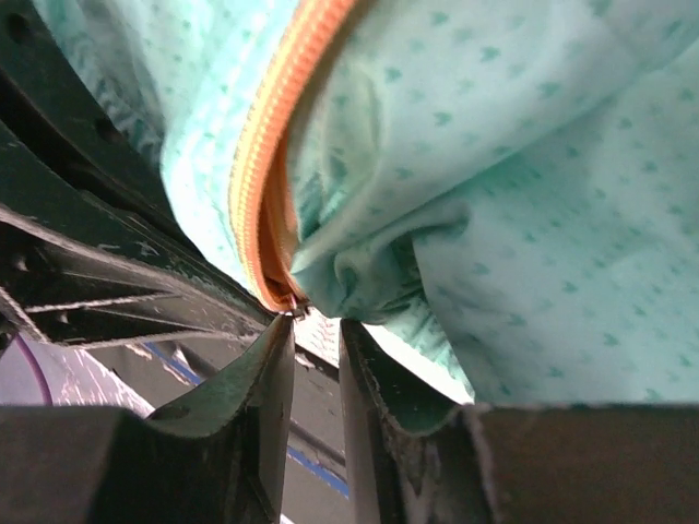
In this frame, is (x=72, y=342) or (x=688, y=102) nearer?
(x=688, y=102)

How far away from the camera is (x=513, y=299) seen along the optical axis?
11.4cm

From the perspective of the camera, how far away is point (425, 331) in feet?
0.462

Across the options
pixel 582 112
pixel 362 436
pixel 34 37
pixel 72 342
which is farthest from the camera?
pixel 72 342

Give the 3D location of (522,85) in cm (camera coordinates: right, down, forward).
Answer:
(3.3, -3.3, 9.2)

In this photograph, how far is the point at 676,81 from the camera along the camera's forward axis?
93 mm

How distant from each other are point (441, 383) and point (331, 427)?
0.210ft

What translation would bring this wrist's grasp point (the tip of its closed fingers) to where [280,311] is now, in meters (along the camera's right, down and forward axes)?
(-0.012, -0.004, 0.005)

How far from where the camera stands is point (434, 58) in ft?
0.304

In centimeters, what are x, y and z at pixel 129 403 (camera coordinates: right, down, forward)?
(-15.6, 10.0, 32.3)

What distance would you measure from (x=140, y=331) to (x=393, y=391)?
0.380 feet

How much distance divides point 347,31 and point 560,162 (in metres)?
0.054

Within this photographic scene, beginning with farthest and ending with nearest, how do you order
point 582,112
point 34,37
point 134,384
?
point 134,384 → point 34,37 → point 582,112

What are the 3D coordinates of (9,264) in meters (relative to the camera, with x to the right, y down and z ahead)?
(-0.102, 0.001, 0.134)

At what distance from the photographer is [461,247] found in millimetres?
115

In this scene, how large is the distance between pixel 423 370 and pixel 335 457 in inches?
2.94

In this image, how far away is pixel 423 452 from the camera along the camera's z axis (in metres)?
0.045

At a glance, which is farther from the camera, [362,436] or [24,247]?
[24,247]

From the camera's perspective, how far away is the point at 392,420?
0.066 meters

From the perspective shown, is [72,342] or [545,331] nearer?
[545,331]

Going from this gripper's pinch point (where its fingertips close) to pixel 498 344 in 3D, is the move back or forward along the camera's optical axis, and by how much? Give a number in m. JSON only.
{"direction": "back", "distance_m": 0.029}

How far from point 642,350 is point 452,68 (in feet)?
0.248

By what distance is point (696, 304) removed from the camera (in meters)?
0.106

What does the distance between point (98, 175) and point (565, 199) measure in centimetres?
12.5

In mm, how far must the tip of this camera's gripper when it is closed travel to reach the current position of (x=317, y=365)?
42

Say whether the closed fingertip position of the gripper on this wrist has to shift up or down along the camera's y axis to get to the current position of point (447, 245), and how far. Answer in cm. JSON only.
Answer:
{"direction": "up", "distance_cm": 2.4}

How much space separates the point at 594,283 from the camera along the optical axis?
109mm
